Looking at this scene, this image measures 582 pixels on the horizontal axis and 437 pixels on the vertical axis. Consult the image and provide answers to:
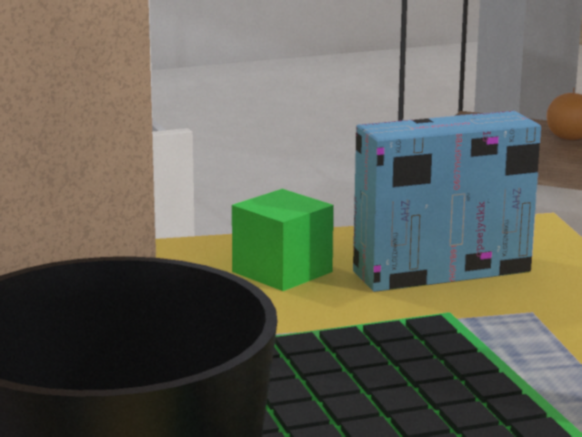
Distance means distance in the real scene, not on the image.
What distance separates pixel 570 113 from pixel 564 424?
5.450 feet

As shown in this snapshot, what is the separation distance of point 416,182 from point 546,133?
159.2cm

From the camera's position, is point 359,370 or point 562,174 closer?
point 359,370

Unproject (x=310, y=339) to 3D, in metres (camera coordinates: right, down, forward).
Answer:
(0.008, 0.048, 0.561)

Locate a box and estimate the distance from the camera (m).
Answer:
(445, 198), 0.647 m

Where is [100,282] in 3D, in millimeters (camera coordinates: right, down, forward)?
(-54, 18, 397)

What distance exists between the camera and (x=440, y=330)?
0.57 meters

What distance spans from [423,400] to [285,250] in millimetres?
152

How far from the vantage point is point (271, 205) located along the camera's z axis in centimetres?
66.2

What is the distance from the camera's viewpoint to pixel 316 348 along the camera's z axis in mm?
553

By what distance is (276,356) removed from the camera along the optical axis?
0.55m

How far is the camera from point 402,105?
79.22 inches

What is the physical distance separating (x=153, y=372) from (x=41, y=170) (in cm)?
6.6

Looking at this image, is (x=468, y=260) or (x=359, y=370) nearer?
(x=359, y=370)

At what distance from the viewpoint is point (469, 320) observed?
2.040 ft

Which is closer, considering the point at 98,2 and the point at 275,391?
the point at 98,2

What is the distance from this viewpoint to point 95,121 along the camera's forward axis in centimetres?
40.7

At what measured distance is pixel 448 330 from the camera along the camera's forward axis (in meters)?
0.57
